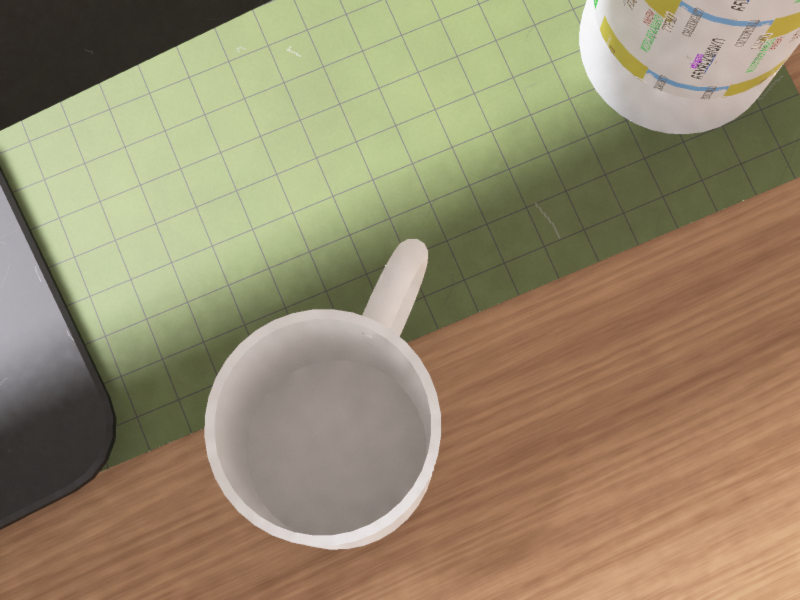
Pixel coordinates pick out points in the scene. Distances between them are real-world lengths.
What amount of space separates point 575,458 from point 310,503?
9.8cm

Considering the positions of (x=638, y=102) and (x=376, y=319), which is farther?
(x=638, y=102)

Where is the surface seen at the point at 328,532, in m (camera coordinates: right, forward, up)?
(-0.026, 0.491, -0.083)

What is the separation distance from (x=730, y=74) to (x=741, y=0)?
61mm

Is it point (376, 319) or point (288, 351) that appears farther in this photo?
point (288, 351)

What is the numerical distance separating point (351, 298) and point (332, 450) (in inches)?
2.26

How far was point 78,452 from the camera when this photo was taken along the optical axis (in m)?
0.491

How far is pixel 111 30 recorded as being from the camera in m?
0.362

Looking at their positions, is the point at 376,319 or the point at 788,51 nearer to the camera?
the point at 376,319

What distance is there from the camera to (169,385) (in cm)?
50.5

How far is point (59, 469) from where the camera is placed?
49.0 cm

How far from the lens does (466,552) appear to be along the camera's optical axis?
0.495m

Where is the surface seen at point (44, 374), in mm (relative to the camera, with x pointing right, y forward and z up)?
(-129, 496, -27)

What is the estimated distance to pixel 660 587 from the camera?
49.2 cm

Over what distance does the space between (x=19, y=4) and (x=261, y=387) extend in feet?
0.622

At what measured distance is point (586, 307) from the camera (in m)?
0.512

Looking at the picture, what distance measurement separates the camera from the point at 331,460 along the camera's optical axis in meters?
0.496
